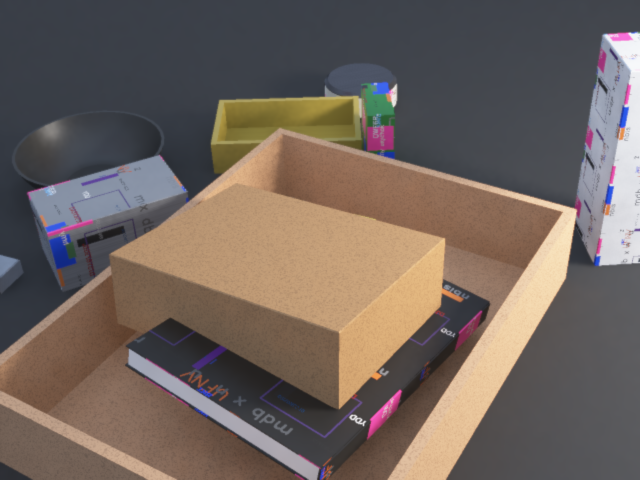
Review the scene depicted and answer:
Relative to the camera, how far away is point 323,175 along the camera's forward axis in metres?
0.883

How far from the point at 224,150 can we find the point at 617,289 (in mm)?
419

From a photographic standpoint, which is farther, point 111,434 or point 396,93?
point 396,93

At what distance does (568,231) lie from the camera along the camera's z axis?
759 millimetres

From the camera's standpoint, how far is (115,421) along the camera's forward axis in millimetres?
685

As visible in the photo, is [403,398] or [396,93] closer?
[403,398]

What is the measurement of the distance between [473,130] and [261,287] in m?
0.483

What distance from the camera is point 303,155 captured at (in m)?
0.883

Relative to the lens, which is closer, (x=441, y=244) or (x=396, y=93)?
(x=441, y=244)

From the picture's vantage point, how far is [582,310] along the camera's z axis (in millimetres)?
772

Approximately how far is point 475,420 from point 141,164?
0.404 meters

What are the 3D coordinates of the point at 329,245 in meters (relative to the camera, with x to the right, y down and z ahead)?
(0.007, 0.004, 0.675)

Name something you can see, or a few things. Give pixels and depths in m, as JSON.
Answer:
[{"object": "box", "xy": [102, 216], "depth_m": 0.794}]

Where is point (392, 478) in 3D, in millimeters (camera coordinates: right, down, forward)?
(44, 144, 544)

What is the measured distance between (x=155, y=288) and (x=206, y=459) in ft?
0.424

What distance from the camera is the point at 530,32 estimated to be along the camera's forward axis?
1230 millimetres

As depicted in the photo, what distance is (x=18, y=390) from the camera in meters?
0.658

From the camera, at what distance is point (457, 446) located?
637 millimetres
